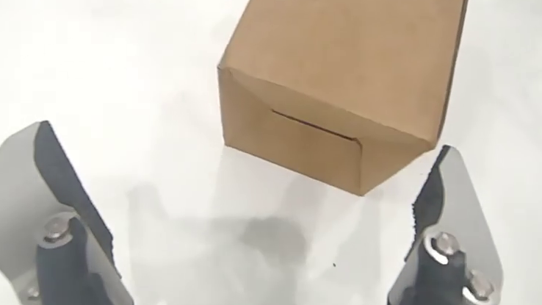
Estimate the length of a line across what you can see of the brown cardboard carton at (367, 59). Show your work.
True size ≈ 7.9 cm
Edges: (240, 19), (450, 85)
Size in pixels = √((450 - 240)² + (85 - 19)²) = 220 px
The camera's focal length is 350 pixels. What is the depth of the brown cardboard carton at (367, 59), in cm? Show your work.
Depth = focal length × true size / size in pixels = 350 × 7.9 / 220 = 12.6 cm
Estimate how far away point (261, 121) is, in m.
0.16
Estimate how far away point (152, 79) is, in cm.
20.9
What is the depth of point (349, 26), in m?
0.13
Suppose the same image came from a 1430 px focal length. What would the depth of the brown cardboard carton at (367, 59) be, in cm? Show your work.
Depth = focal length × true size / size in pixels = 1430 × 7.9 / 220 = 51.4 cm
